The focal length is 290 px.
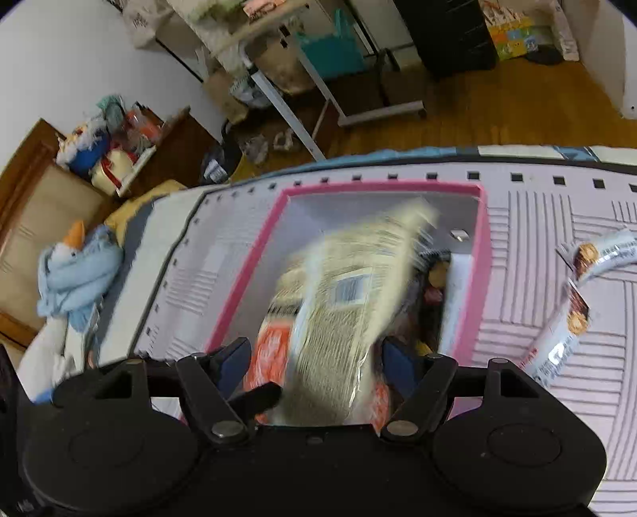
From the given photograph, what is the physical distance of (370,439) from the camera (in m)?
0.055

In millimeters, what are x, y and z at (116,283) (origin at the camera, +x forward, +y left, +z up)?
(732, 577, -17)

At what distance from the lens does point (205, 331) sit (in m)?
0.418

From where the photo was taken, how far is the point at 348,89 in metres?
1.144

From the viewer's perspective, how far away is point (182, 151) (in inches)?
40.64

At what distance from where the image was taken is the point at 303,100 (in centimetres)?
132.9

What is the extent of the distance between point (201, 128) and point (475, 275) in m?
1.266

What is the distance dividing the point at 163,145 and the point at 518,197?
114.4cm

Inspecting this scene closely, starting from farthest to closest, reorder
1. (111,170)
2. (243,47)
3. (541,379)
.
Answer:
(111,170)
(243,47)
(541,379)

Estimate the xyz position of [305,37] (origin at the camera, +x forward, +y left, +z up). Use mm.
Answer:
(1075, 42, 1140)

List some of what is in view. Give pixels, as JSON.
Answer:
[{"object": "blurred beige pack", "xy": [339, 338]}]

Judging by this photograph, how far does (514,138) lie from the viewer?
750mm

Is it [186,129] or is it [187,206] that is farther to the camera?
[186,129]

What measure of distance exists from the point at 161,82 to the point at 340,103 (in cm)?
98.9

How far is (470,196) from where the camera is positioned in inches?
7.58

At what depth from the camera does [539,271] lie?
21.6cm

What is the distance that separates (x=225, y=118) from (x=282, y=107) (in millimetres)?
1018

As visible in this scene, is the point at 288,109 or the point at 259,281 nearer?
the point at 259,281
